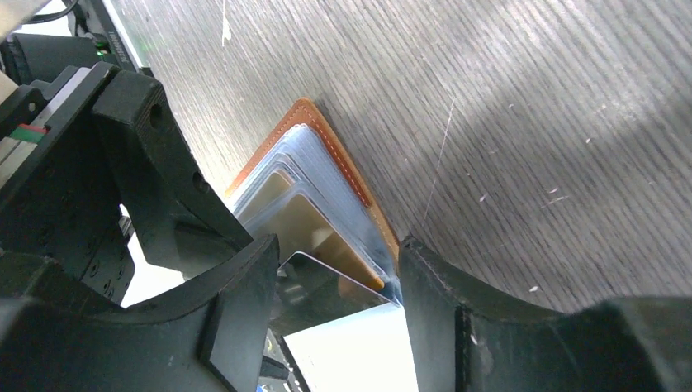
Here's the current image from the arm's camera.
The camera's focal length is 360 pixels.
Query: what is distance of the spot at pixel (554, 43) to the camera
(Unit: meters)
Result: The spot at pixel (554, 43) sits about 0.099 m away.
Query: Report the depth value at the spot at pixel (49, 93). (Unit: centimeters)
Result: Around 10.1 cm.
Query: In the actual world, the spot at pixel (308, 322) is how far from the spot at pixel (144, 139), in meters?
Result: I get 0.117 m.
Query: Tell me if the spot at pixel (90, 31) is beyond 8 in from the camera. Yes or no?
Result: yes
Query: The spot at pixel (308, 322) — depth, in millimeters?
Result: About 179 mm from the camera.
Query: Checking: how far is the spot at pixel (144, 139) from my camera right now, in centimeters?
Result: I'd say 10.5 cm.
